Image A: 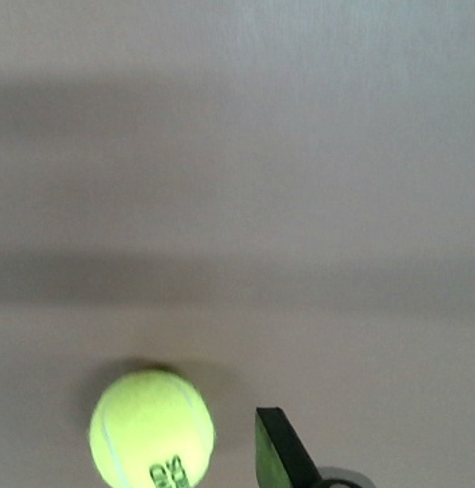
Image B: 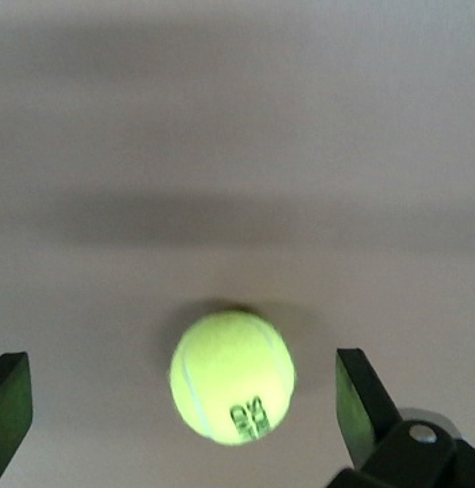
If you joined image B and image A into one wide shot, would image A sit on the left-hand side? no
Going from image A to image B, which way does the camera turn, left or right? left
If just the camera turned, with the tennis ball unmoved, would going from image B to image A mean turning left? no
